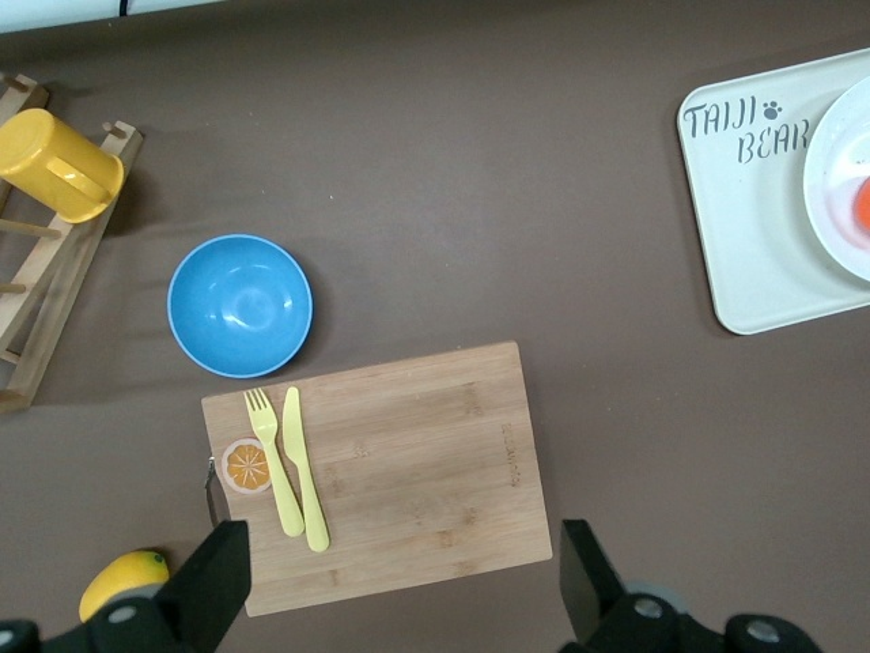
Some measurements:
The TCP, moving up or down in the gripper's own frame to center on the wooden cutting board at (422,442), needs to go 0.09 m down.
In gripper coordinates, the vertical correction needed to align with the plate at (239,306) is 0.06 m up.
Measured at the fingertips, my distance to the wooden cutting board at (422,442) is 0.39 m.
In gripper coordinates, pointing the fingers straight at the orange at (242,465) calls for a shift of 0.19 m left and 0.11 m down.
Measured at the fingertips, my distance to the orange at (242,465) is 0.42 m.
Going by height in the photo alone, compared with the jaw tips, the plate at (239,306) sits higher.
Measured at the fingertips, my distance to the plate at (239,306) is 0.42 m.
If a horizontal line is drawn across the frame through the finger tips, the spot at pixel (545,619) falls below it.
